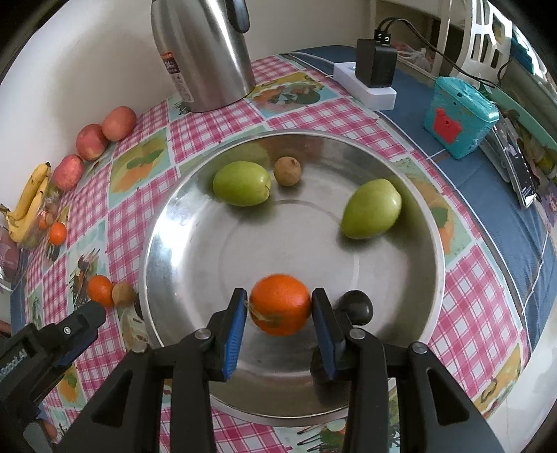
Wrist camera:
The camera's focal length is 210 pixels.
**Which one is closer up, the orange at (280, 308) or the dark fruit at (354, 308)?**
The orange is nearer the lens.

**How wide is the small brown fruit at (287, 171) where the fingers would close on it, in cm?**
It measures about 2.5cm.

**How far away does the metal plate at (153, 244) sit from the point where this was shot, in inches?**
Roughly 6.1in from the viewpoint.

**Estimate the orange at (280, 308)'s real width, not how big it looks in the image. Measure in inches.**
About 1.3in, judging by the image.

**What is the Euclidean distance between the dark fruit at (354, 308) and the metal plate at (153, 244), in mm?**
About 162mm.

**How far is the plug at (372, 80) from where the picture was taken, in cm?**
Roughly 19.3cm.

